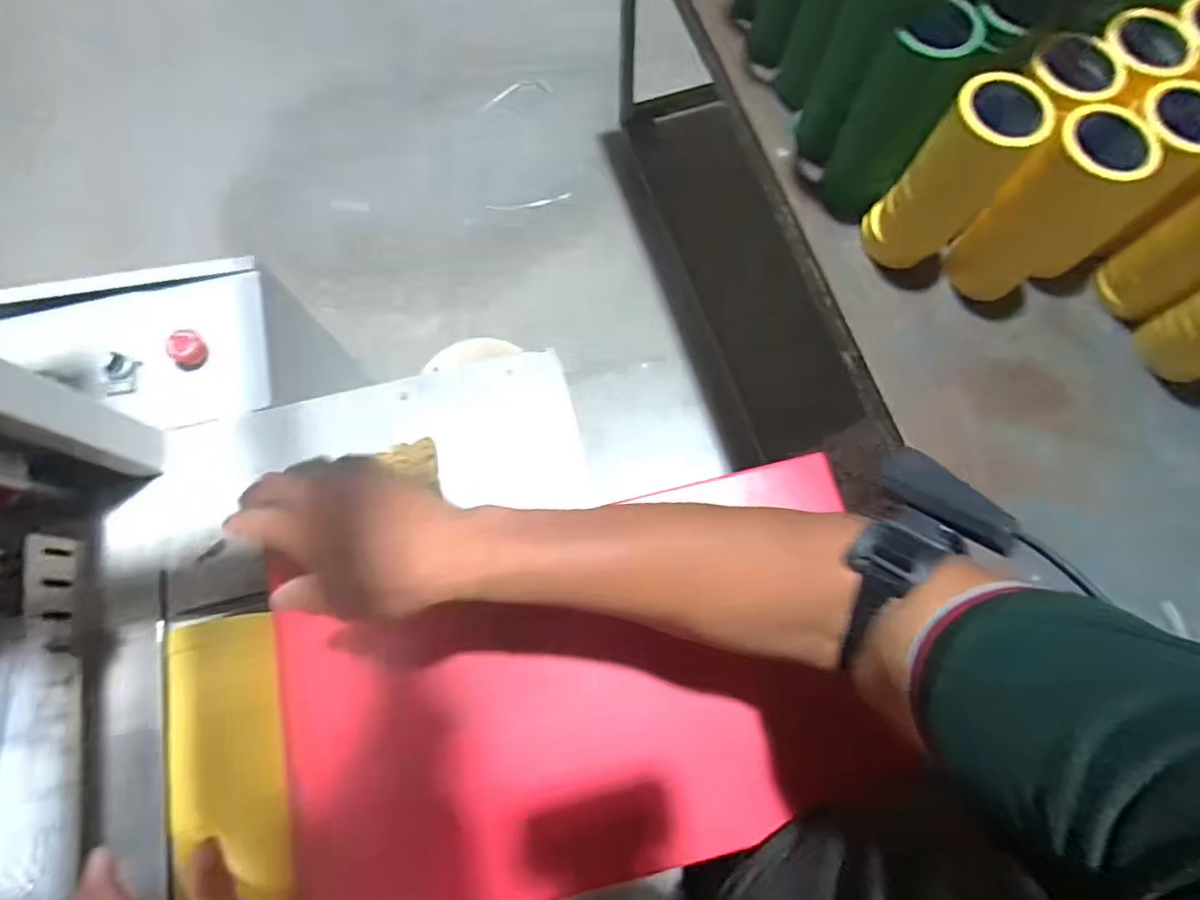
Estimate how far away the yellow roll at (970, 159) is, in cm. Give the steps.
Edges: (1031, 80), (871, 259)
True size ≈ 29.4 cm
Size in pixels = sqrt((1031 - 871)^2 + (259 - 80)^2) = 240 px
Focal length ≈ 600 px
Distance from the camera = focal length * true size / size in pixels = 600 * 29.4 / 240 = 73.5 cm
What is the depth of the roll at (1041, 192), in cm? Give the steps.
Edges: (1140, 119), (968, 299)
True size ≈ 30.9 cm
Size in pixels = sqrt((1140 - 968)^2 + (299 - 119)^2) = 249 px
Distance from the camera = focal length * true size / size in pixels = 600 * 30.9 / 249 = 74.5 cm
